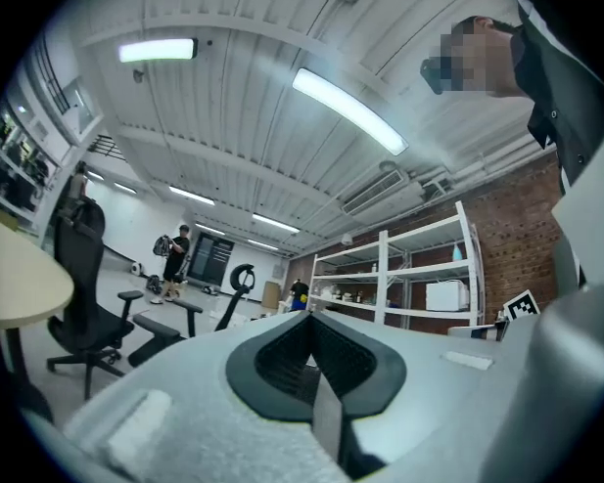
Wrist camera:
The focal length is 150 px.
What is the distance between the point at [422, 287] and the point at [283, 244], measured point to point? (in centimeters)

About 501.7 cm

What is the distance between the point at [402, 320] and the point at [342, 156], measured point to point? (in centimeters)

About 234.8 cm

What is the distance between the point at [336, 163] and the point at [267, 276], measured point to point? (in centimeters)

About 513.8 cm

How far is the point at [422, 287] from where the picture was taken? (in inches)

About 60.7 in

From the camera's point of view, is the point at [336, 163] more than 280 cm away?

No

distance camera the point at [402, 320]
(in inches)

About 62.1 in

